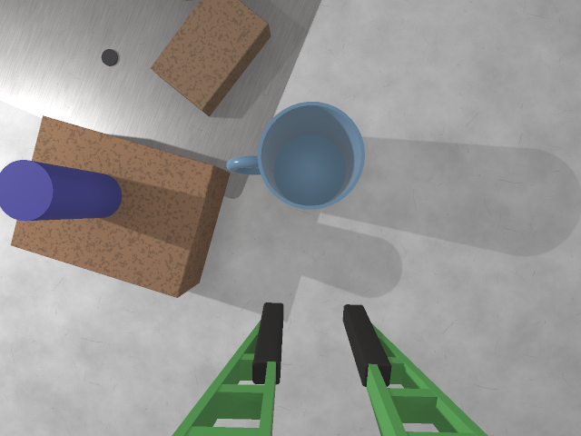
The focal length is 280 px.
Question: Is it the case that the box located at column 145, row 219 is closer to the camera than point column 266, row 47?
Answer: yes

Question: Is it the case that the cylinder located at column 56, row 192 is closer to the camera than point column 521, row 390?
Answer: yes

Question: Is it the case that point column 145, row 259 is closer to the camera than the mug located at column 307, row 155?
Answer: yes

Question: How far back from the lens is the coin located at column 109, row 57?
Answer: 33.4 cm

Question: How far away does point column 0, row 327 sit from the point where this was shot?
Answer: 35.4 cm

Question: If I'm looking through this camera, how far away is point column 244, row 332?
Answer: 33.7 cm

Question: How far is point column 497, row 336 from where the picture was taken?
Answer: 32.1 cm

Question: Between point column 244, row 332 and point column 145, row 259, how far is it?
Answer: 14.2 cm

